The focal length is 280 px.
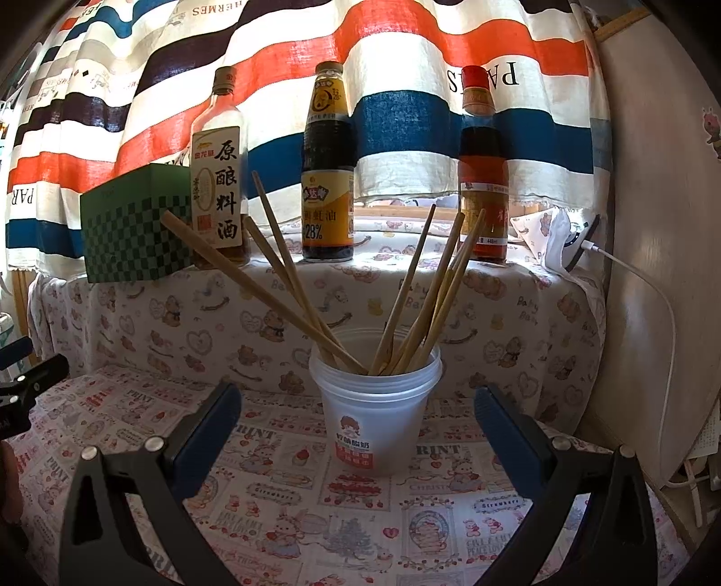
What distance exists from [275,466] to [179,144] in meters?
0.453

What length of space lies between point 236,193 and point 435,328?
242 millimetres

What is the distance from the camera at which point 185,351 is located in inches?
11.34

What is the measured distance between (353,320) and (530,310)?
0.189m

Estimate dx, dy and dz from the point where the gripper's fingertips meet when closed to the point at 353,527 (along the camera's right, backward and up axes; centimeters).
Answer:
(-0.5, -1.5, -11.7)

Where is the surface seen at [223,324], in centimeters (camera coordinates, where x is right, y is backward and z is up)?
(-14.8, -27.7, -2.2)

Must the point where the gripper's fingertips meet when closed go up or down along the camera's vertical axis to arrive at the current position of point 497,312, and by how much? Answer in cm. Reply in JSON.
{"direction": "up", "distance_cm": 2.9}

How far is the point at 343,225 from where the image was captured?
11.18 inches

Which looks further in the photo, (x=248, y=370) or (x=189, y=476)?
(x=248, y=370)

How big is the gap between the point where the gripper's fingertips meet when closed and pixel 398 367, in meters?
0.085

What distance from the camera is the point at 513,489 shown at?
0.523 feet

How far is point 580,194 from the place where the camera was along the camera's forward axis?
0.245 metres

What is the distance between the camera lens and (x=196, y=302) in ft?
0.887

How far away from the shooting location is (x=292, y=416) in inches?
10.43

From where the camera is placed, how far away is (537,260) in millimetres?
316

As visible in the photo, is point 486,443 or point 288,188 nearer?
point 486,443

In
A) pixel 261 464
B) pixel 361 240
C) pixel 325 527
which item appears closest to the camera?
pixel 325 527

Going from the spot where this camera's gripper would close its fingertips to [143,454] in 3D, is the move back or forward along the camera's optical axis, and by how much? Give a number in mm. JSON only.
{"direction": "back", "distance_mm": 77}

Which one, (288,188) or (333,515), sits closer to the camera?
(333,515)

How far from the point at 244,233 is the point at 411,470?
0.291 metres

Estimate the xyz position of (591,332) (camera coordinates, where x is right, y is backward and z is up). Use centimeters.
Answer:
(27.8, -24.0, -3.4)

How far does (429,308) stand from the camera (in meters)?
0.211

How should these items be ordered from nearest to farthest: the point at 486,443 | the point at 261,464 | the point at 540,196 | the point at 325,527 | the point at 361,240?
the point at 325,527 → the point at 261,464 → the point at 486,443 → the point at 540,196 → the point at 361,240

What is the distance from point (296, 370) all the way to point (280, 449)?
0.093 m

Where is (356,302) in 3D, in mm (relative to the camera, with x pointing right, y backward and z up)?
(-2, -265, 2)

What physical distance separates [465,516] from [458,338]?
174 mm

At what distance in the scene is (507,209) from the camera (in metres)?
0.270
